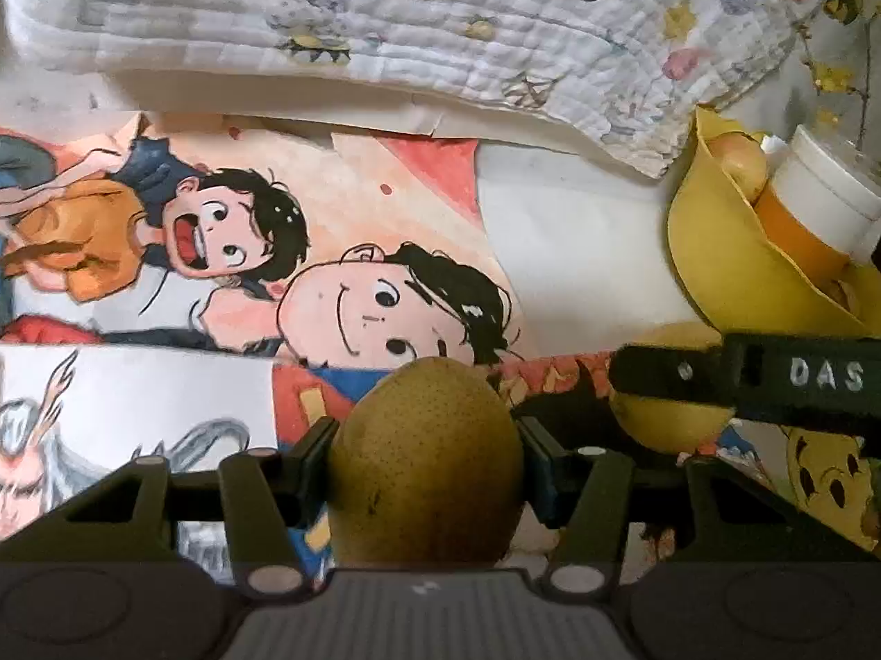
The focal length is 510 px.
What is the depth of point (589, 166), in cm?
36.7
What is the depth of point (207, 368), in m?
0.192
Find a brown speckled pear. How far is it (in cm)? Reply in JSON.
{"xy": [427, 454], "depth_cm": 10.8}
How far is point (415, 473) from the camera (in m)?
0.106
